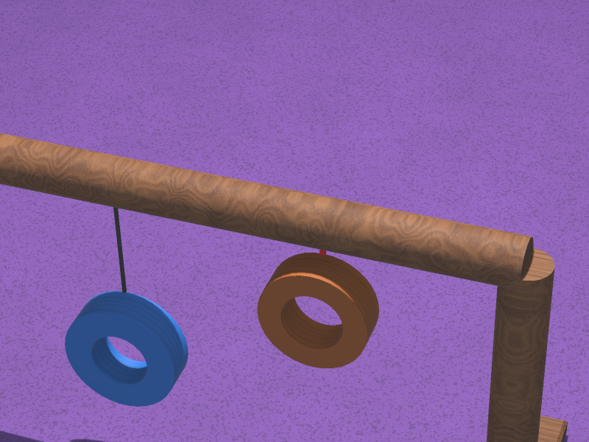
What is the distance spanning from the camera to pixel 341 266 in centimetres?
76.5

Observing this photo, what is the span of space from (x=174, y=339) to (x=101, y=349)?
47 mm

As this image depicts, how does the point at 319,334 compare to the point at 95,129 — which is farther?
the point at 95,129

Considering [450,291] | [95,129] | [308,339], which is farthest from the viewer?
[95,129]

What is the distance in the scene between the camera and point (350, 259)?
1.02 meters

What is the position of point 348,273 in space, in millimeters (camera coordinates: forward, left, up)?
(764, -26, -25)

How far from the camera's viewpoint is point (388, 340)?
0.96 m

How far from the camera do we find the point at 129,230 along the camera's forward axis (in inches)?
41.46

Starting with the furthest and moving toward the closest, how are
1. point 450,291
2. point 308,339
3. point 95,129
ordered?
1. point 95,129
2. point 450,291
3. point 308,339

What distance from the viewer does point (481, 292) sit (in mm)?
994

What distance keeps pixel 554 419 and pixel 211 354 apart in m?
0.21

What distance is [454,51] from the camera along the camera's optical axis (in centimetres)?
123.2

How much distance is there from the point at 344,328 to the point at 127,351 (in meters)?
0.23

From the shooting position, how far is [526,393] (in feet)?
2.50

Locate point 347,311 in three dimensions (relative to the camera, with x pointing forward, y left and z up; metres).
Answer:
(0.760, -0.025, -0.043)

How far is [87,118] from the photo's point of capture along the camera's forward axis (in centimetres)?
116.6

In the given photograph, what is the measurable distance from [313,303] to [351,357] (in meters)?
0.21

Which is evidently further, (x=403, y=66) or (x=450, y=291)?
(x=403, y=66)

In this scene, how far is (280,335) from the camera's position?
30.90 inches

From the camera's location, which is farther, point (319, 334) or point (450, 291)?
point (450, 291)

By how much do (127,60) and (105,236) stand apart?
22.8 cm

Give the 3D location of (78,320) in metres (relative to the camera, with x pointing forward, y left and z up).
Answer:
(0.829, 0.112, -0.051)

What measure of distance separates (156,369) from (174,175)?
0.12 m
